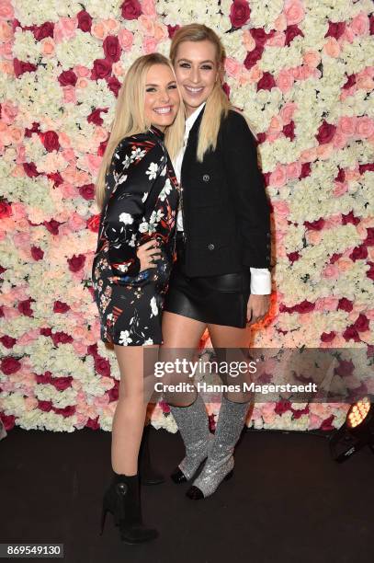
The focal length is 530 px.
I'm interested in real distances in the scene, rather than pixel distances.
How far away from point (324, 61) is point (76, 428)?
9.08 ft

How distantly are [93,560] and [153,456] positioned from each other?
2.89 feet

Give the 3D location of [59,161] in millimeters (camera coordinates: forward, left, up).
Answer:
(3105, 752, 706)

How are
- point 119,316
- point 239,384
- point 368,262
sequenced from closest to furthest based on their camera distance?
point 119,316
point 239,384
point 368,262

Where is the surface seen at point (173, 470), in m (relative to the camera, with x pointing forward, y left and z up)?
(3.14, 0.08, -1.13)

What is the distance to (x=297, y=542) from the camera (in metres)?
2.59

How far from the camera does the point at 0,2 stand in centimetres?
291

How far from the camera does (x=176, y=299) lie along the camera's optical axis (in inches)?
105

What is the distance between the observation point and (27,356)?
11.5 ft

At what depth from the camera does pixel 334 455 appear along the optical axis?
129 inches

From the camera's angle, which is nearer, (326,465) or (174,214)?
(174,214)

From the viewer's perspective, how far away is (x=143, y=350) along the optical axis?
7.75 feet

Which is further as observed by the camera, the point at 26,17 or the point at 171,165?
the point at 26,17

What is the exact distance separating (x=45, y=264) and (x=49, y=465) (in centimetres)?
123

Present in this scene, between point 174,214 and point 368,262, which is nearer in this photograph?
point 174,214

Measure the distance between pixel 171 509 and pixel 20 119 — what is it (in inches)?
92.0

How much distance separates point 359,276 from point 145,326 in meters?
1.65

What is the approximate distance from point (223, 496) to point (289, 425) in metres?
0.84

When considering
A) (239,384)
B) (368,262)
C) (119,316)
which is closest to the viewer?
(119,316)

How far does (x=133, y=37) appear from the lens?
2.90 meters

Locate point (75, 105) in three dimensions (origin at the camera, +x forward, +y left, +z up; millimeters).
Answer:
(3021, 637, 1007)

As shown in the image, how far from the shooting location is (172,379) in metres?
2.83

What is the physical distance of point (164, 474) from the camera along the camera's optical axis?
123 inches
